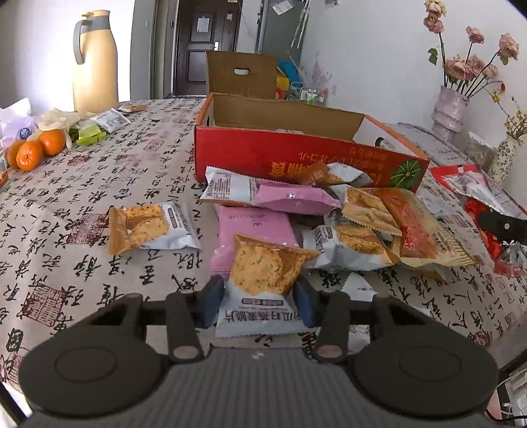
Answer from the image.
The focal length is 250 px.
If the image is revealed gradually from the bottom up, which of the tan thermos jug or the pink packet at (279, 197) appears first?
the pink packet
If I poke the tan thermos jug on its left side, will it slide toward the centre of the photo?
yes
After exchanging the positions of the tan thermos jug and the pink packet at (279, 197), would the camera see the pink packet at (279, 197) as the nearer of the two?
no
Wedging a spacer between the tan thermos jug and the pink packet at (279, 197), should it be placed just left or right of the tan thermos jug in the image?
right
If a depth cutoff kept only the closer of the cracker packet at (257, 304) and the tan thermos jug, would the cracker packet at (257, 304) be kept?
yes
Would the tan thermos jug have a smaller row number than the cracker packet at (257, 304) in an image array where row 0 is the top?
yes
